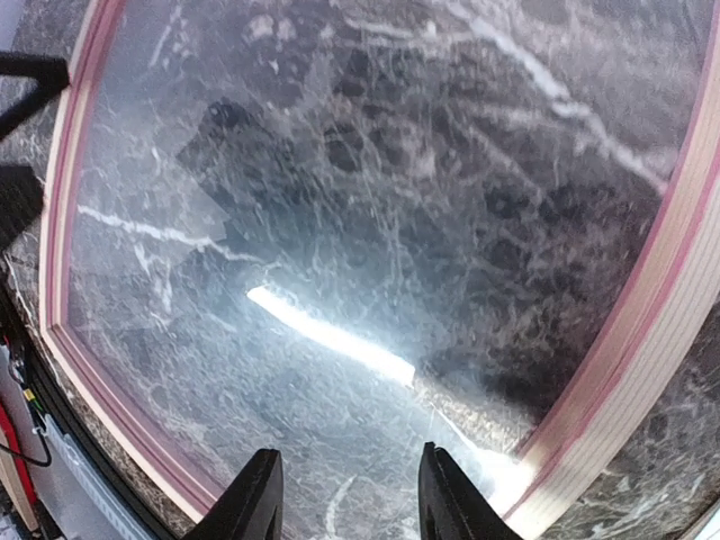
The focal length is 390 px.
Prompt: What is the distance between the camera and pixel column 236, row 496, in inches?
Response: I'd say 2.7 inches.

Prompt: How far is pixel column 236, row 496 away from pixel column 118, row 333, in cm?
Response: Looks like 18.8 centimetres.

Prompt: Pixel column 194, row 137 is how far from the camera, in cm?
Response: Depth: 15.9 centimetres.

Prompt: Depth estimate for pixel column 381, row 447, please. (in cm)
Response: 13.7 centimetres or so.

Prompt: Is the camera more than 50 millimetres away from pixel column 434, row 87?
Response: yes

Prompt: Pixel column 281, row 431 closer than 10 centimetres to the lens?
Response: no

